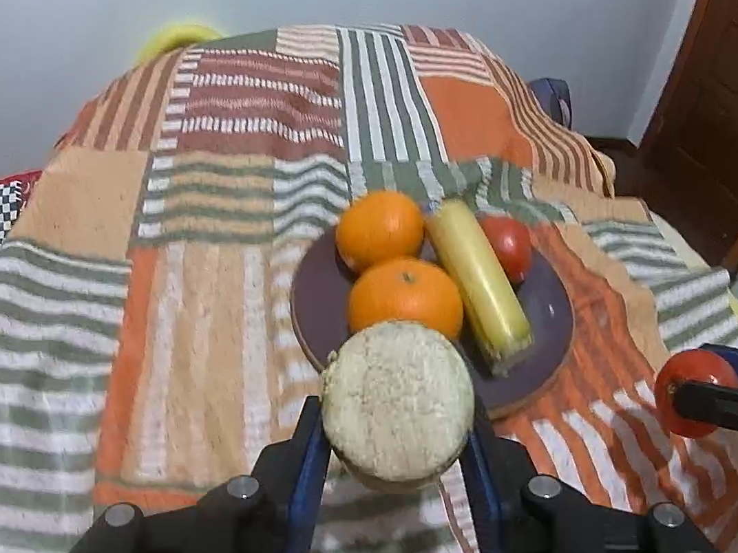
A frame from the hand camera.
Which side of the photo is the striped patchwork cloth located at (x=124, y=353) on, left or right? Left
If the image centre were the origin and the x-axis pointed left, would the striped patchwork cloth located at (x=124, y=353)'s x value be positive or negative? Positive
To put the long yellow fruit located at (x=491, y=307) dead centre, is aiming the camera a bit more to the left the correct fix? No
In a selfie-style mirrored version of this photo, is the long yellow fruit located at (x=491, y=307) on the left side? Yes
